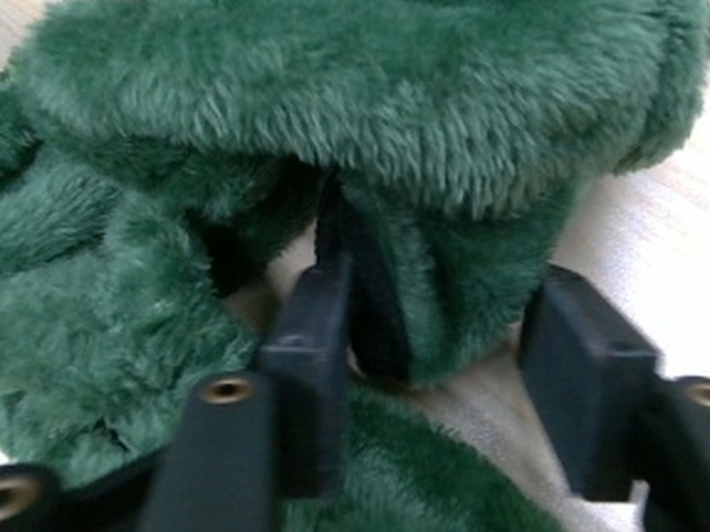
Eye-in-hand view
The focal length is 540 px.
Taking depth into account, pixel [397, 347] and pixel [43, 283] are 6 centimeters apart.
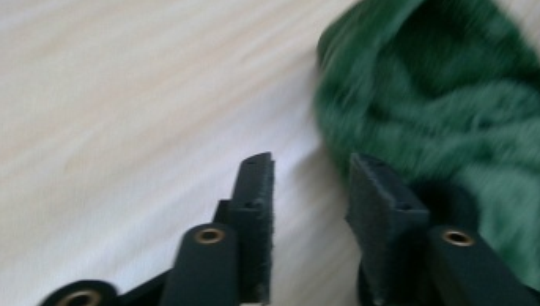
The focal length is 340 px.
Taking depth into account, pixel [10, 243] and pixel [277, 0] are 19 centimeters apart.
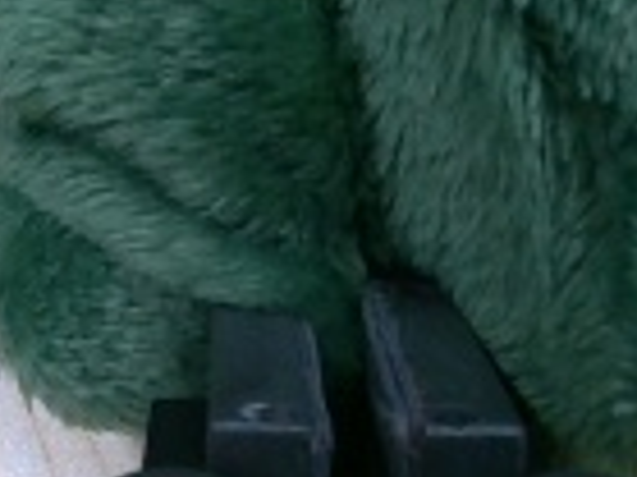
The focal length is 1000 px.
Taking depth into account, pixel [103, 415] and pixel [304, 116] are 3 centimeters apart.
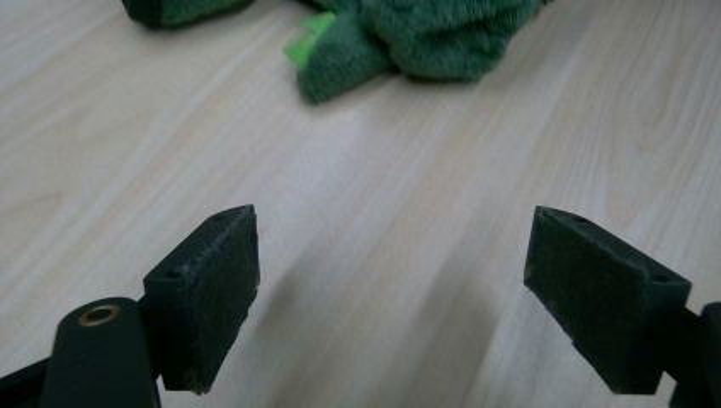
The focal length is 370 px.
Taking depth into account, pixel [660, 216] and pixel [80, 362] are 17 centimeters apart.
